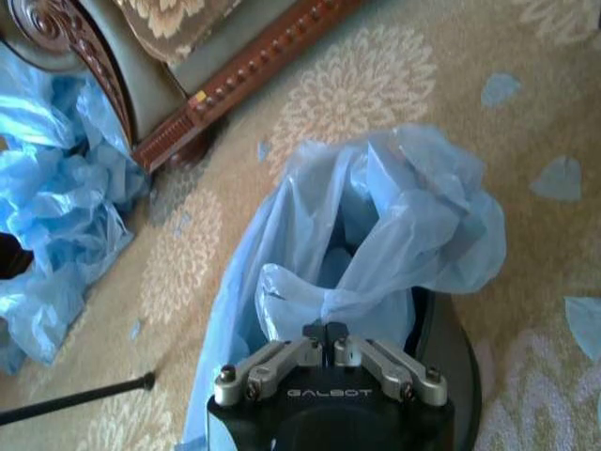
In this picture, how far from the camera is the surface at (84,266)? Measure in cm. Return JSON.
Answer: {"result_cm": 109.0}
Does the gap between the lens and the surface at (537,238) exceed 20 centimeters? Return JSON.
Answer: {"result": true}
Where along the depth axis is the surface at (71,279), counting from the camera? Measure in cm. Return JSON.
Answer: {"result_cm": 106.4}
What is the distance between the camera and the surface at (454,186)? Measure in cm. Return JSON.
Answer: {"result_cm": 25.3}
